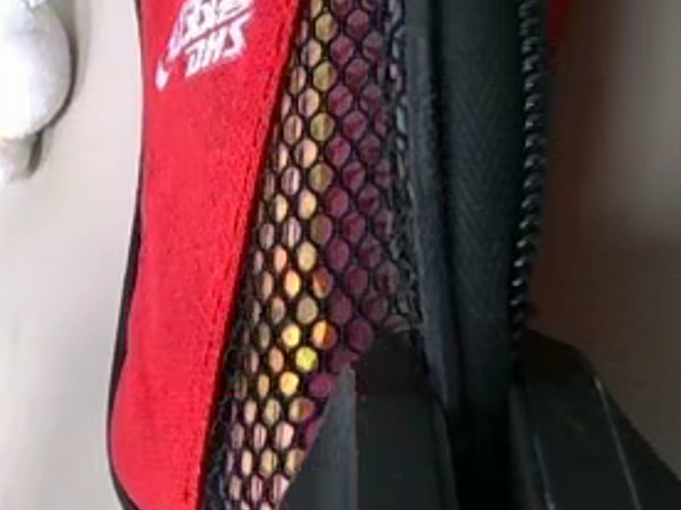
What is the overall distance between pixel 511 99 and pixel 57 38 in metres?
0.268

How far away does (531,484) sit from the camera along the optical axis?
71 mm

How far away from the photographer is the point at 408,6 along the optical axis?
8.4 centimetres

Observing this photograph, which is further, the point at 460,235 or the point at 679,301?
the point at 679,301

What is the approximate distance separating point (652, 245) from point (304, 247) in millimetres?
40

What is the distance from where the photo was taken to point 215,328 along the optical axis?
5.01 inches

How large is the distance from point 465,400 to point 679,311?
0.130 feet

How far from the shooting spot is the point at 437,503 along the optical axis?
0.222 feet

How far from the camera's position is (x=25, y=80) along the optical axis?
31.2cm

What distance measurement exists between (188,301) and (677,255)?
0.214 feet

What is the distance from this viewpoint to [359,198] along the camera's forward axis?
106mm

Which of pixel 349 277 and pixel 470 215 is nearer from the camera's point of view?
pixel 470 215

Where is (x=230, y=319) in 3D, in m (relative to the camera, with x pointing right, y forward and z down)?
(-0.014, 0.125, 0.008)

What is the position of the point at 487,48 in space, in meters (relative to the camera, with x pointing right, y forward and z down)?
(0.012, 0.081, -0.017)

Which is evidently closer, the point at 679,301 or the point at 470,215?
the point at 470,215

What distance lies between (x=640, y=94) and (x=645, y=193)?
0.012m

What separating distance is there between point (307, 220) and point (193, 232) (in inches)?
1.06

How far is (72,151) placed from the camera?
1.028 ft

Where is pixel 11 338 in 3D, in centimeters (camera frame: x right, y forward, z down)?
(-11.5, 34.2, 2.9)

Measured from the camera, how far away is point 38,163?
13.25 inches

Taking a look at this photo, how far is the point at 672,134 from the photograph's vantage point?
0.110 meters
